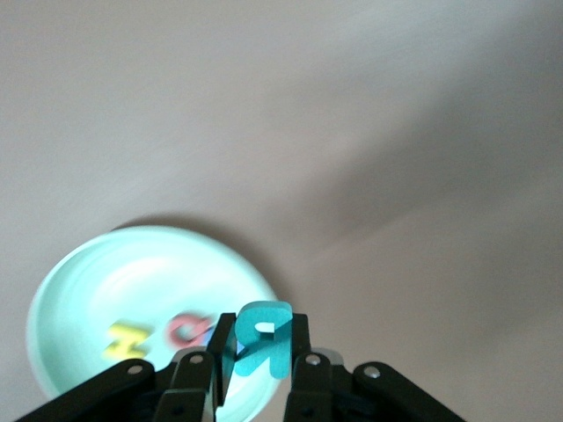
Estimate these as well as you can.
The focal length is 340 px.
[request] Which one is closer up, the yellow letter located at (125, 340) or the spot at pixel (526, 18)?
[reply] The closer one is the spot at pixel (526, 18).
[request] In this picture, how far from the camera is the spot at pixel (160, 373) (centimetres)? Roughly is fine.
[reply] It's about 12cm away.
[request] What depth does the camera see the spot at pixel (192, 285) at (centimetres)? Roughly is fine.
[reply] Depth: 28cm.
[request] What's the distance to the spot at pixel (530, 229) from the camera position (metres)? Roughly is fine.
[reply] Estimated at 0.28m.
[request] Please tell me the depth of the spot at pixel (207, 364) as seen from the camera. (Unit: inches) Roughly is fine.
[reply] Maybe 4in.
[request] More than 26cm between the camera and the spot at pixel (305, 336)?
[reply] No.
